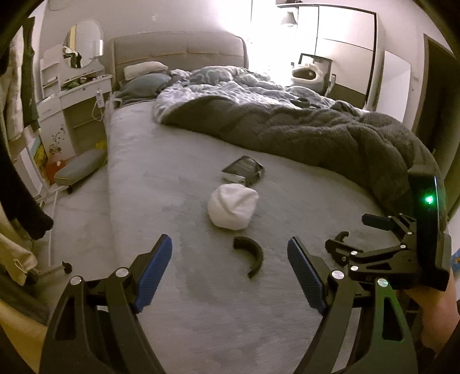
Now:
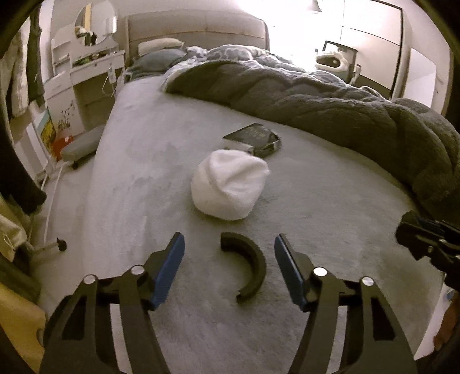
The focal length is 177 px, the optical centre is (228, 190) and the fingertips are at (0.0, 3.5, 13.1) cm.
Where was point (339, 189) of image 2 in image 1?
[312, 201]
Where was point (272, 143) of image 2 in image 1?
[258, 173]
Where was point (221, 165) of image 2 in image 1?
[229, 196]
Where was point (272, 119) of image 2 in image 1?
[255, 149]
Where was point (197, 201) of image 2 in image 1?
[214, 220]
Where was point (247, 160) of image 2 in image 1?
[244, 191]
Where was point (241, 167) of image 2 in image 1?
[242, 196]
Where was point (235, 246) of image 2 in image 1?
[242, 245]
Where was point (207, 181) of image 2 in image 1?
[221, 206]
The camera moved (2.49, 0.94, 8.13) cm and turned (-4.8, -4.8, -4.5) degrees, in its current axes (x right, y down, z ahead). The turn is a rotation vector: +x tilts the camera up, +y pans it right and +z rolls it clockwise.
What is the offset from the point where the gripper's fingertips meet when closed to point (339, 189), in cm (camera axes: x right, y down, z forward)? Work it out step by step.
In image 1: (312, 201)
Lens distortion: too large to triangulate
Depth by eye: about 18.3 cm
Right of the camera: about 13.4 cm
Down from the camera: about -0.1 cm
Offset = (right, down, depth) - fingertips = (13.4, -0.1, 18.3) - (0.0, 3.5, 13.1) = (13.4, -3.6, 5.2) cm
Between the fingers? no
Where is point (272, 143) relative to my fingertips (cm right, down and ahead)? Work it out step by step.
In image 1: (258, 173)
Lens distortion: small
With the camera's turn undone = (258, 173) rotated by (4.8, 4.8, 4.5) degrees = (276, 161)
Shift in y = 161 - 143 = 18 px
Pixels from centre = 161 - 190 = -29 px
Depth = (focal length * move down - pixels from centre * move ahead) / shift = (177 * 0.94 - (-29) * 8.13) / 18 = (166.38 - (-235.77)) / 18 = 402.15 / 18 = 22.3 cm
Right of the camera: about 5.8 cm
Down from the camera: about -6.1 cm
Offset = (right, down, depth) - fingertips = (5.8, -6.1, 22.3) - (0.0, 3.5, 13.1) = (5.8, -9.6, 9.2) cm
Between the fingers? no
